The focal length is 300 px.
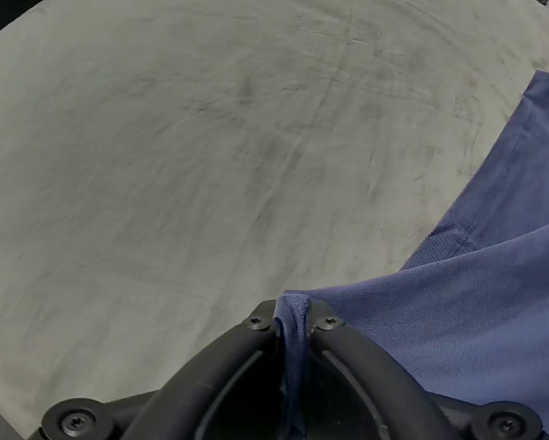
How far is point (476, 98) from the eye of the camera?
0.689 ft

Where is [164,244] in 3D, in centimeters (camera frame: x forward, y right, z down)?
(15.3, -5.9, 1.4)

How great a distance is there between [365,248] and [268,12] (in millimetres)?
291

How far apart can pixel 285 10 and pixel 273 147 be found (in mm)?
220

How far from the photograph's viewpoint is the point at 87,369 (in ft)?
0.395

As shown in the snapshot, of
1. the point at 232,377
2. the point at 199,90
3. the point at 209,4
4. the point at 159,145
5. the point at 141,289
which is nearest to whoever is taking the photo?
the point at 232,377

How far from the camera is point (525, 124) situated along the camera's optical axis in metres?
0.190

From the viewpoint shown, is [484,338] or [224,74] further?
[224,74]

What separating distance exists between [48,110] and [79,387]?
23.7 cm

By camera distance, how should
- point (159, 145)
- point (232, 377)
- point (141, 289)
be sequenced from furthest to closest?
point (159, 145)
point (141, 289)
point (232, 377)

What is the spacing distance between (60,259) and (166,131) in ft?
0.364

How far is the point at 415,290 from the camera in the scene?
0.416 ft

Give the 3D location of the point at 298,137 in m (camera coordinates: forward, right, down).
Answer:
(0.187, 0.016, -0.054)

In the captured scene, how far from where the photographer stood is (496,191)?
0.159 metres

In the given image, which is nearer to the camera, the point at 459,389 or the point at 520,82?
the point at 459,389

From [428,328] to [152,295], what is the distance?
134mm

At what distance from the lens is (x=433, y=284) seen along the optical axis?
127 millimetres

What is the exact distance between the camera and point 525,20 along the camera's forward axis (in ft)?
1.146

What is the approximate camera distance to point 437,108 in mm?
202

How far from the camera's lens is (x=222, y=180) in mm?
172

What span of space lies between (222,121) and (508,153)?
21.7 centimetres

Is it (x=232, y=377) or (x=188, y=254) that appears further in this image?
(x=188, y=254)

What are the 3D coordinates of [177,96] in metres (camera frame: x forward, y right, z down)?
(0.211, -0.078, -0.094)
